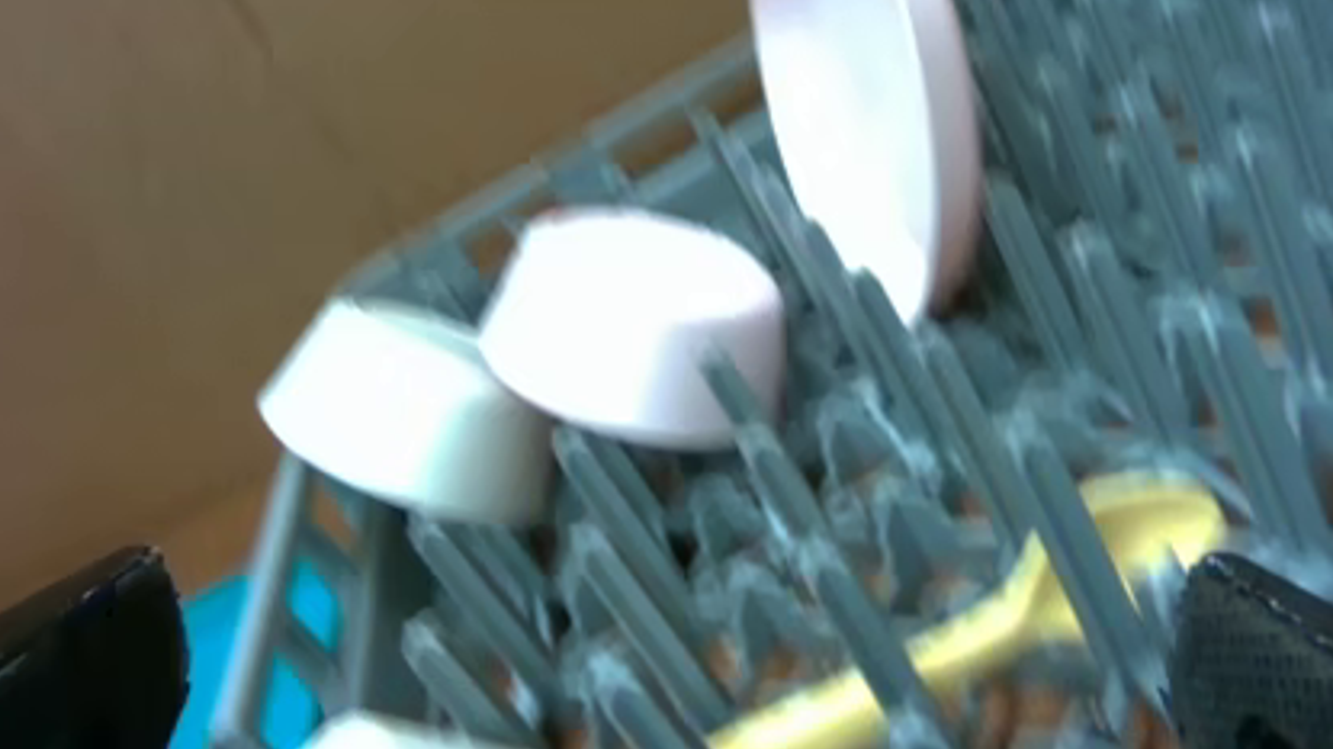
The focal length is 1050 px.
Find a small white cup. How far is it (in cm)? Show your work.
Location: (631, 290)
Endpoints: (503, 283), (782, 370)
Span in pixels = √((782 - 503)² + (370 - 283)²) = 292 px
Physical span ≈ 10.8 cm
Distance from the camera = focal length · physical span / span in pixels = 1050 · 10.8 / 292 = 38.8 cm
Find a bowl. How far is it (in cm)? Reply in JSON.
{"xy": [852, 4], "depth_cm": 41.6}
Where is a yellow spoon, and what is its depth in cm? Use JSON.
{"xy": [788, 744], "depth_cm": 25.4}
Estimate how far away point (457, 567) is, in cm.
37.2
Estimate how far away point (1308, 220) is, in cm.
33.7
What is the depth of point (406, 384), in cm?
37.6
